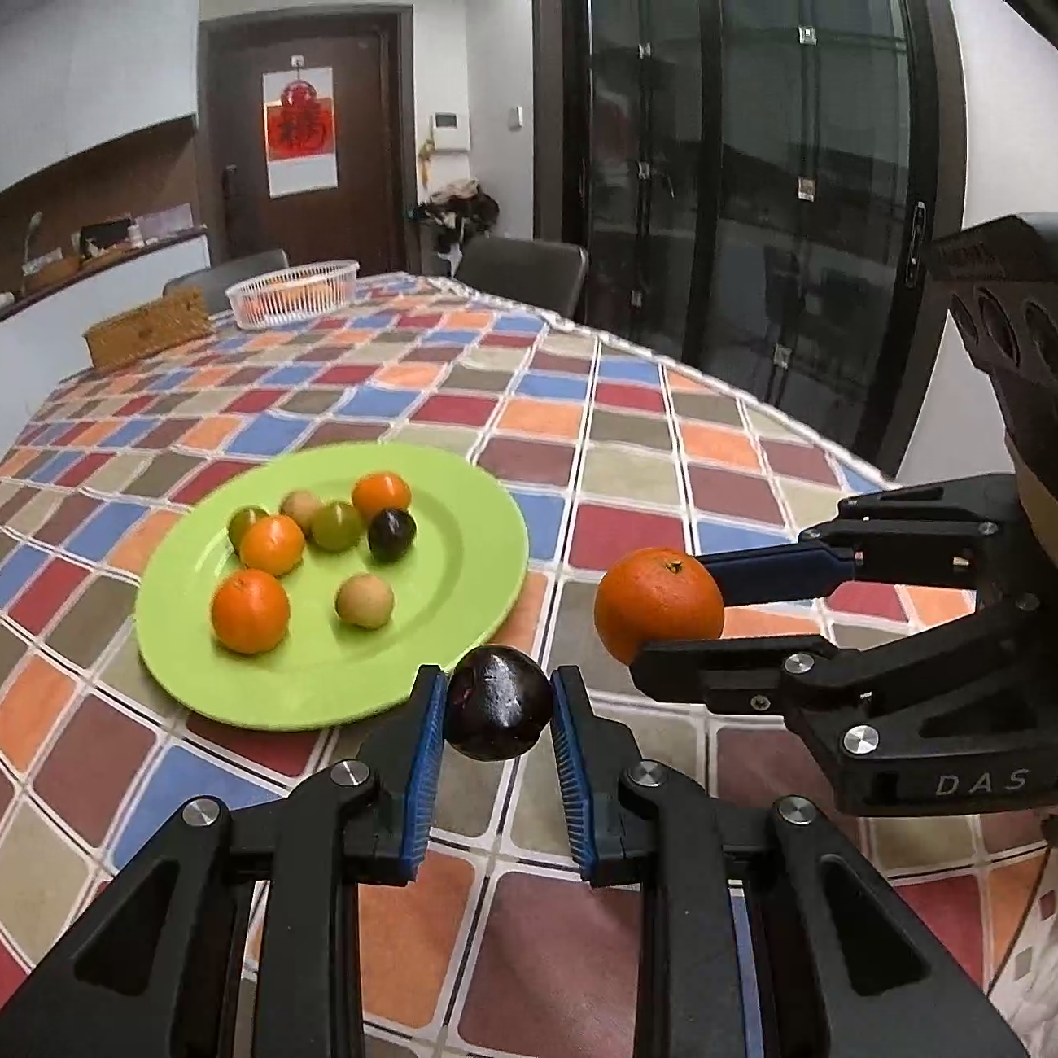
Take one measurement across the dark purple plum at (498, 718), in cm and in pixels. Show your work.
True span ≈ 2.8 cm
Endpoints: (495, 761), (505, 646)
Span in pixels = √((505 − 495)² + (761 − 646)²) = 115 px
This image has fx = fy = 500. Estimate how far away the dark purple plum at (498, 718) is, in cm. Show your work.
Depth = focal length × true span ÷ span in pixels = 500 × 2.8 ÷ 115 = 12.2 cm
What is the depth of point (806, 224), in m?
0.916
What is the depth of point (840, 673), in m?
0.087
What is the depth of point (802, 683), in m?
0.091
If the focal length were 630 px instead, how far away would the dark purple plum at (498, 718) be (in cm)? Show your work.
Depth = focal length × true span ÷ span in pixels = 630 × 2.8 ÷ 115 = 15.3 cm
